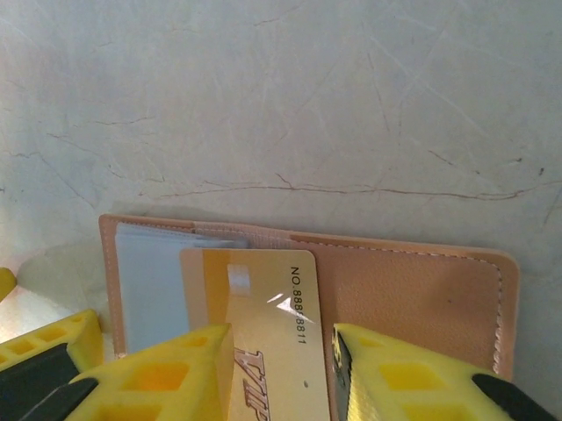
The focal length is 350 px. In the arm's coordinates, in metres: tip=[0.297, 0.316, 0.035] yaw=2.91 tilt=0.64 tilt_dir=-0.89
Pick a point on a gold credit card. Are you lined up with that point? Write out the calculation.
Gold credit card: pixel (264, 294)
Spot straight below the gripper: (314, 316)
Offset right in the image ≈ -0.018 m
Offset up in the image ≈ 0.004 m
Image right, in the arm's axes = (cos(yaw), sin(yaw)) = (cos(2.91), sin(2.91)) = (-0.973, 0.230)
Image up, in the arm's axes = (-sin(yaw), cos(yaw)) = (-0.230, -0.973)
Move = offset right × image right + offset up × image up = -0.018 × (-0.973, 0.230) + 0.004 × (-0.230, -0.973) = (0.017, -0.008) m
Goal = tip + move = (0.297, 0.316) + (0.017, -0.008) = (0.314, 0.308) m
Distance to move = √(0.017² + (-0.008)²) = 0.019 m
Lined up (within 0.02 m)? 0.019 < 0.02, so yes
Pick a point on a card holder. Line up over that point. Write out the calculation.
Card holder: pixel (413, 290)
Spot straight below the gripper: (314, 316)
Offset right in the image ≈ 0.029 m
Offset up in the image ≈ 0.012 m
Image right, in the arm's axes = (cos(yaw), sin(yaw)) = (cos(2.91), sin(2.91)) = (-0.973, 0.230)
Image up, in the arm's axes = (-sin(yaw), cos(yaw)) = (-0.230, -0.973)
Move = offset right × image right + offset up × image up = 0.029 × (-0.973, 0.230) + 0.012 × (-0.230, -0.973) = (-0.031, -0.005) m
Goal = tip + move = (0.297, 0.316) + (-0.031, -0.005) = (0.266, 0.311) m
Distance to move = √((-0.031)² + (-0.005)²) = 0.031 m
Already lined up (within 0.02 m)? 0.031 ≥ 0.02, so no
